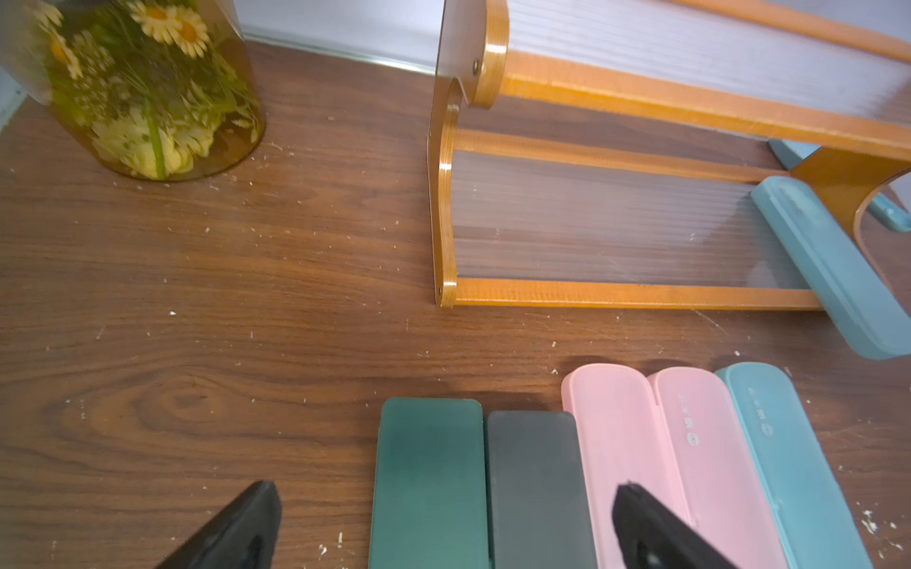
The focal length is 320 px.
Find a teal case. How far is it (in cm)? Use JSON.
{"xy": [428, 530], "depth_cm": 19.5}
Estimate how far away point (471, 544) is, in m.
0.196
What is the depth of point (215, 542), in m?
0.068
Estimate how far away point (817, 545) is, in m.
0.241
